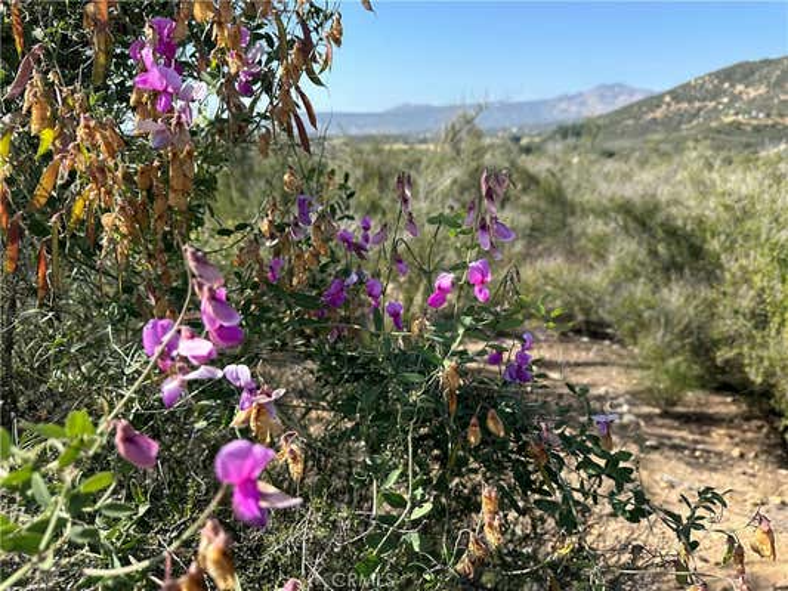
Prompt: Estimate the dry seed pod at (765, 540)'s real width, not how big it looks in the image.
Response: 1.2 centimeters

Prompt: Length of the dry seed pod at (765, 540) (longest side)?
[A] 4.4 centimeters [B] 2.2 centimeters
Response: B

Prompt: Need the closer of the flower petal at (241, 461) and the dry seed pod at (765, 540) to the camera.
[A] the flower petal [B] the dry seed pod
Response: A

Prompt: How long is the flower petal at (241, 461) from one end to the other?
[A] 2.2 centimeters [B] 1.0 centimeters [C] 0.2 centimeters [D] 0.5 centimeters
Response: A

Prompt: Tell me the distance from the camera to the purple flower at (246, 482).
[A] 75.3 centimeters [B] 39.3 centimeters
Response: B

Prompt: Sanity check: how long is the purple flower at (246, 482) really?
[A] 14.3 centimeters [B] 3.1 centimeters [C] 6.7 centimeters [D] 1.5 centimeters
Response: B

